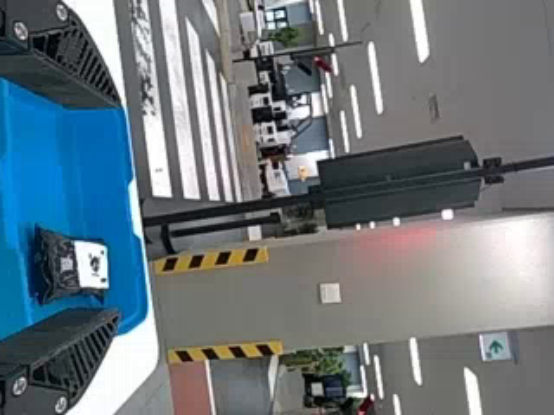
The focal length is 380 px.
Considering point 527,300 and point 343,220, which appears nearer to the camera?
point 343,220

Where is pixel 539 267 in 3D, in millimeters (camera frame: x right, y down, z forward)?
(1609, 368, 2395)

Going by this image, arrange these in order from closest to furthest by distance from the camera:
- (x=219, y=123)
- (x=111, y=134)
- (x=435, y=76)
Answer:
1. (x=111, y=134)
2. (x=435, y=76)
3. (x=219, y=123)

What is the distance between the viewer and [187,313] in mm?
2536

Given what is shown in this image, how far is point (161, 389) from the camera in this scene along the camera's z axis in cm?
237.0

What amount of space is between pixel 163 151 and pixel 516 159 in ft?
9.001

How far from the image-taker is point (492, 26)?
9.977 feet

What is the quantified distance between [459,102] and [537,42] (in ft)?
4.056

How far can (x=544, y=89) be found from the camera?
253.5 cm

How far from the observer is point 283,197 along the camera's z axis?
175.4 cm

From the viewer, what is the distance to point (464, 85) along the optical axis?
142.66 inches

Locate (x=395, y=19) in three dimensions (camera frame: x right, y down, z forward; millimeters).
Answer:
(1702, -2717, 5490)

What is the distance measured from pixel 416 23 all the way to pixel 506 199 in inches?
98.31

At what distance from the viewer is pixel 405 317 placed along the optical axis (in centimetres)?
244.6

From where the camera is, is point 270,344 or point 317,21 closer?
point 270,344

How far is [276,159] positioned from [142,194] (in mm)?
5877

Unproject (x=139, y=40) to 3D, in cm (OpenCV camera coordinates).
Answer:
(-101.4, -123.1, 269.1)

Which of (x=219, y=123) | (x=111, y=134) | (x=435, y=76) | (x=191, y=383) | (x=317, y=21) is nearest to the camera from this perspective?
(x=111, y=134)

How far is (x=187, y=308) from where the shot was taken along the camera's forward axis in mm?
2536

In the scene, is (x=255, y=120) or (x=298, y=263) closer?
(x=298, y=263)

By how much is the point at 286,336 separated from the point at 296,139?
6262 millimetres

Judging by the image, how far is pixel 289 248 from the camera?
250.2 cm

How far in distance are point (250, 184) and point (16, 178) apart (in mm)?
7350
